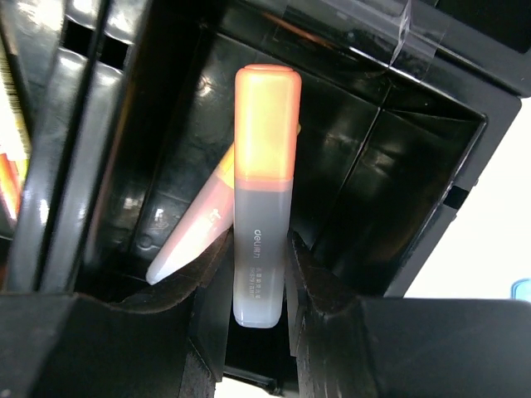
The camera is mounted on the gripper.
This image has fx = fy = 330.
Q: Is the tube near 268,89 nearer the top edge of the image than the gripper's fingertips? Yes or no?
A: Yes.
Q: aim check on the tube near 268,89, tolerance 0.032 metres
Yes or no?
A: No.
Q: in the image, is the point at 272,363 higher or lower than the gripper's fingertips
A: Lower.
